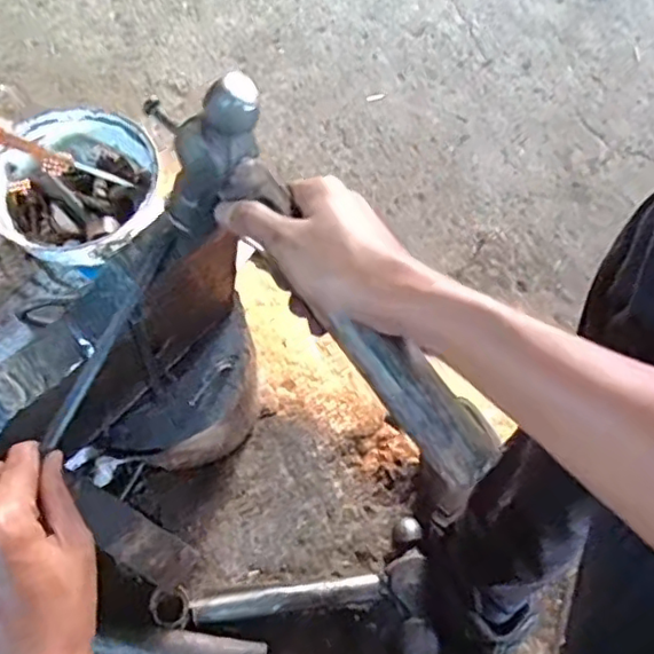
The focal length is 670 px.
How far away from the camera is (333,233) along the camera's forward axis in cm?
36.4

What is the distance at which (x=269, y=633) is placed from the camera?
67.5 cm

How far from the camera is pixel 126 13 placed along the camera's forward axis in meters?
1.134

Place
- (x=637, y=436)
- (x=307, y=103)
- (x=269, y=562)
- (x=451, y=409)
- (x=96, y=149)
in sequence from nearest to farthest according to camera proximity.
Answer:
1. (x=637, y=436)
2. (x=451, y=409)
3. (x=269, y=562)
4. (x=96, y=149)
5. (x=307, y=103)

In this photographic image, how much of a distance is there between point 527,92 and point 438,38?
0.597 feet

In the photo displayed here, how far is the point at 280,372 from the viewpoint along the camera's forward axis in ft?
2.715

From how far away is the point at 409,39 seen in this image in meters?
1.139

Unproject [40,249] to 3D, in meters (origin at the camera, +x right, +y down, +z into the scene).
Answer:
(-0.353, -0.096, 0.825)

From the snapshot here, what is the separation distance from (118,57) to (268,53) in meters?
0.244

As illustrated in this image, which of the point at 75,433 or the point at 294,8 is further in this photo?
the point at 294,8

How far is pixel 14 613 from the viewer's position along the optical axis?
0.315 m

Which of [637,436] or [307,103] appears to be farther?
[307,103]

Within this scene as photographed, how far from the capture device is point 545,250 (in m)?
0.923

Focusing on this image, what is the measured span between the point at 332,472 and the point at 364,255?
1.511ft

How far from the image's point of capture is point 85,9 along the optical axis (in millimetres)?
1132

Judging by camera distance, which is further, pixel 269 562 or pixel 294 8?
pixel 294 8

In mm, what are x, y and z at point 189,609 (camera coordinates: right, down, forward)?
(-138, 285, 673)

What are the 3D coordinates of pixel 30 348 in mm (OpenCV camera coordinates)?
(-196, 14, 441)

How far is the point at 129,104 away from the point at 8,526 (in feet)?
2.801

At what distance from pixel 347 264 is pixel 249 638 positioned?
473 millimetres

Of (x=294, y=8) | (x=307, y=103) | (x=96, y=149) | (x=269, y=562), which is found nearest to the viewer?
(x=269, y=562)

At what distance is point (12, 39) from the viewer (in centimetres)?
108.5

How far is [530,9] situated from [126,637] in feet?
3.835
